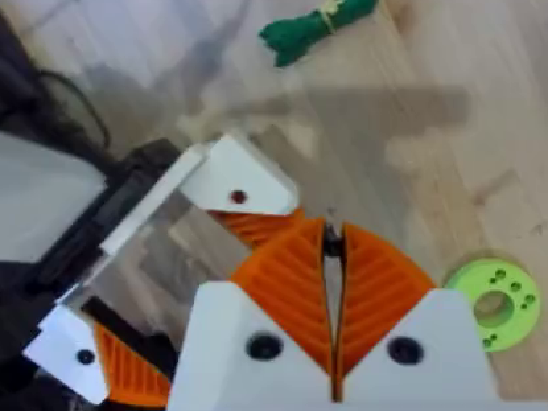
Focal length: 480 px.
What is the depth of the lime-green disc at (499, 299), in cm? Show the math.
True size ≈ 8.7 cm
Edges: (475, 260), (524, 337)
Apparent size = √((524 − 475)² + (337 − 260)²) = 91 px
Depth = focal length × true size / apparent size = 480 × 8.7 / 91 = 45.9 cm
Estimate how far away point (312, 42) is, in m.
0.410
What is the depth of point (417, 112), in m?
0.425
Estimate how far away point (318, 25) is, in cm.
40.0
